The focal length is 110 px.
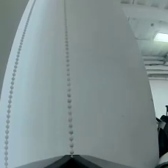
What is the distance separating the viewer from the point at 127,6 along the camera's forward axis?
1.425m

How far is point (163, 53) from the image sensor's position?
7.981ft

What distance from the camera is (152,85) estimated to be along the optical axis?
275.0 centimetres

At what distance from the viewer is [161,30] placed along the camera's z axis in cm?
183.8

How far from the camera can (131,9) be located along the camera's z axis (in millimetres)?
1440

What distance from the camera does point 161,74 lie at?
8.923 ft

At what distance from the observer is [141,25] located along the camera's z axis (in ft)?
5.848
